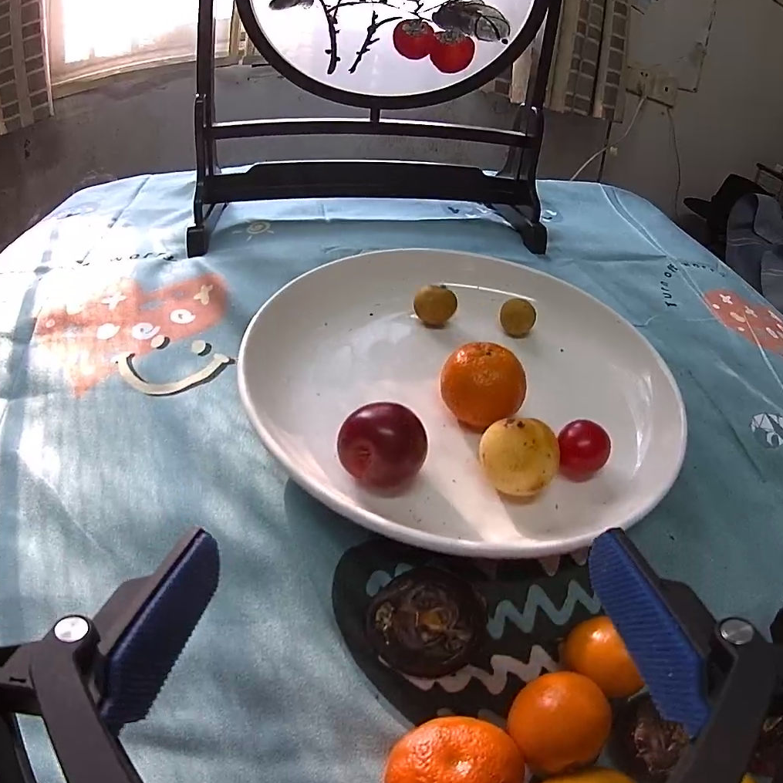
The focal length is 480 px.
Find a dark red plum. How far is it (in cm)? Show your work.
Location: (382, 445)
Edge pixels: (350, 413), (414, 477)
Span in the image = sqrt((414 - 350)**2 + (477 - 413)**2) = 91 px
True span ~ 4.0 cm
Depth = focal length * true span / span in the image = 480 * 4.0 / 91 = 21.1 cm
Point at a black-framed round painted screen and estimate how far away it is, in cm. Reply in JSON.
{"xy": [372, 86], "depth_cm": 39.7}
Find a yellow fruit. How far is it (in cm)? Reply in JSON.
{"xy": [519, 457], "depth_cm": 20.4}
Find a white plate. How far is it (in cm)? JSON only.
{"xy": [650, 379], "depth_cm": 27.5}
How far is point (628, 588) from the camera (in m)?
0.090
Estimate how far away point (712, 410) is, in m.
0.289
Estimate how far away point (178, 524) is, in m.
0.196
